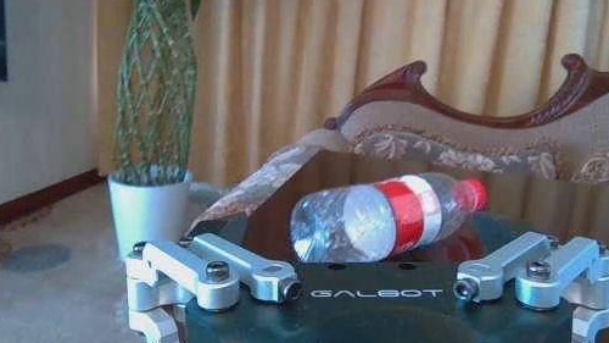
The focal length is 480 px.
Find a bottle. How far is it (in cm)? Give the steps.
Pixel: (386, 216)
Edge pixels: (382, 181), (395, 255)
Size in the image = sqrt((395 - 382)^2 + (255 - 181)^2) = 75 px
Actual size: about 6.0 cm
Depth = focal length * actual size / size in the image = 480 * 6.0 / 75 = 38.4 cm
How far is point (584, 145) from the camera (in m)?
1.669
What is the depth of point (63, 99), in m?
2.470
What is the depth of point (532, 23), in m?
2.213
